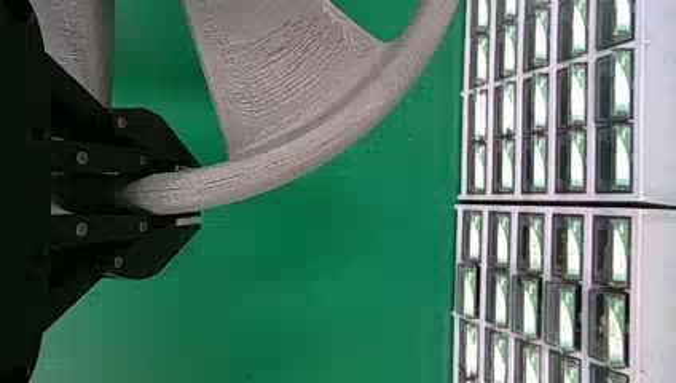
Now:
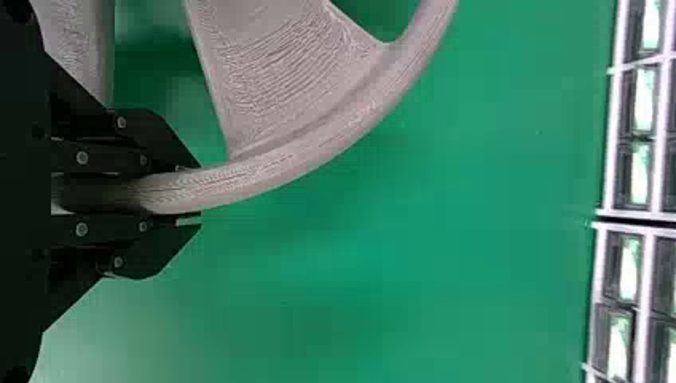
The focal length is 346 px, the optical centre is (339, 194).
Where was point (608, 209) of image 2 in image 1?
[464, 195]
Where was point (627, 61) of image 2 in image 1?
[470, 87]
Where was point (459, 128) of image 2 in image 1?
hidden
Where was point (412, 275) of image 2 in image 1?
[314, 246]
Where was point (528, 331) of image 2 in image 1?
[409, 288]
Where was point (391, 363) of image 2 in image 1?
[301, 315]
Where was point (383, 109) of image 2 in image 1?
moved
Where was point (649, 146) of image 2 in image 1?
[484, 147]
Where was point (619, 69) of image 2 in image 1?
[467, 92]
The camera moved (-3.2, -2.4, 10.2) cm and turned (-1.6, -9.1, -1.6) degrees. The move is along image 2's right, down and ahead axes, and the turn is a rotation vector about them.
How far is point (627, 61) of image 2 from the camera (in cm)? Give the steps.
In image 1: (470, 87)
Lens distortion: small
Corrected for the turn = (470, 87) rotated by (1.6, 9.1, 1.6) degrees = (543, 72)
Parallax in x = 543 − 627 = -84 px
Pixels from centre = 543 − 339 = 204 px
Depth = (focal length × move right − pixels from centre × move ahead) / parallax = (346 × (-3.2) − 204 × 10.2) / (-84) = (-1107.2 − 2080.8) / (-84) = -3188 / (-84) = 38.0 cm
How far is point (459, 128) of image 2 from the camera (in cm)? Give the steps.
In image 1: hidden, so can't triangulate
Depth by eye ≈ 32.6 cm
